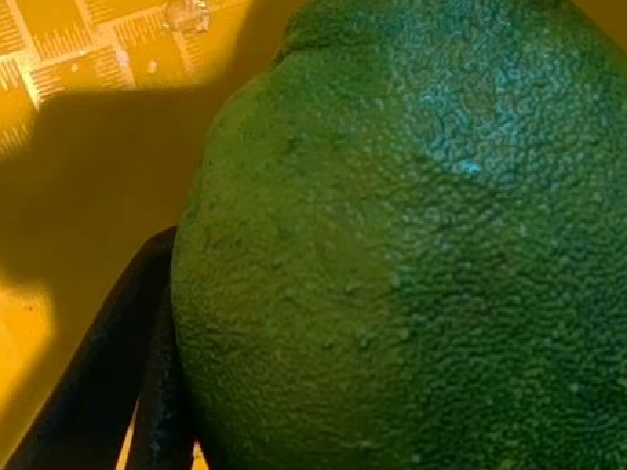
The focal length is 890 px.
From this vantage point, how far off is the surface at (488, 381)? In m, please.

0.073

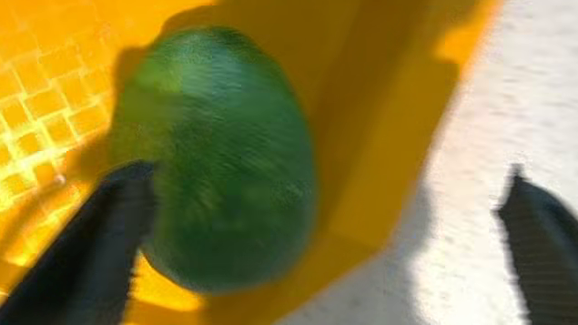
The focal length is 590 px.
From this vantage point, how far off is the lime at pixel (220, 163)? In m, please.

0.159

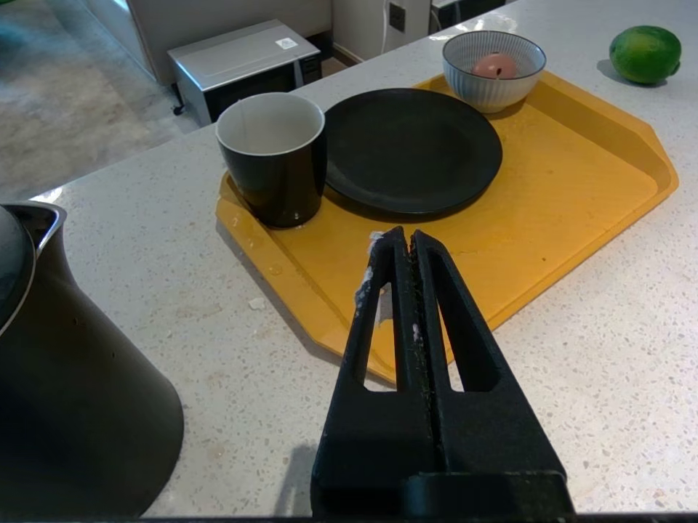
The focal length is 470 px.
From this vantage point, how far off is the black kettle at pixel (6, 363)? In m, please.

0.181

